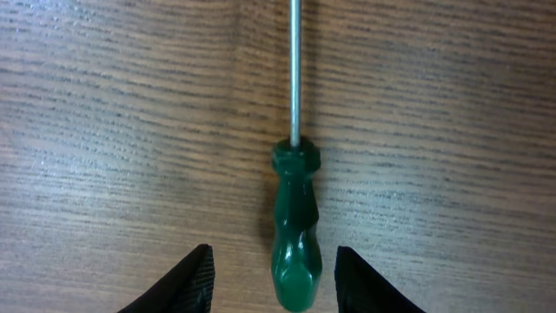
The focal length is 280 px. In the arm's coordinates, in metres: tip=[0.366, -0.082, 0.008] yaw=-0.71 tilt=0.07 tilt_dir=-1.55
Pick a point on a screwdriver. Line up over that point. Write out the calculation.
Screwdriver: at (296, 268)
Where the gripper would land: (274, 248)
Error right in the image ≈ 0.007 m
Error up in the image ≈ -0.007 m
Image right, in the arm's axes = (cos(yaw), sin(yaw)) = (cos(-0.71), sin(-0.71)) = (0.758, -0.652)
Image up, in the arm's axes = (-sin(yaw), cos(yaw)) = (0.652, 0.758)
Move = error right × image right + error up × image up = 0.007 × (0.758, -0.652) + (-0.007) × (0.652, 0.758) = (0.001, -0.010) m
Target = tip + move = (0.366, -0.082) + (0.001, -0.010) = (0.367, -0.092) m
Distance to move = √(0.001² + (-0.010)²) = 0.010 m
Lined up already (within 0.02 m)? 0.010 < 0.02, so yes
